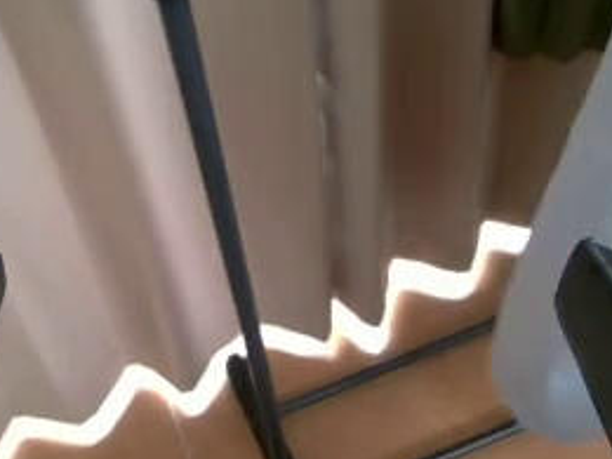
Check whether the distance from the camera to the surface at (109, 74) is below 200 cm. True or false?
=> True.
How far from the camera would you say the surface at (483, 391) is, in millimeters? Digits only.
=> 1194
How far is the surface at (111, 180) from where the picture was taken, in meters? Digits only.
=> 0.848
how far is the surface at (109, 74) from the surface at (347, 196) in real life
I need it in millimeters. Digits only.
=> 395
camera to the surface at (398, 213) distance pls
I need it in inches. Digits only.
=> 43.4
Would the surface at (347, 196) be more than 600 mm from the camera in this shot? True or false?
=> True.
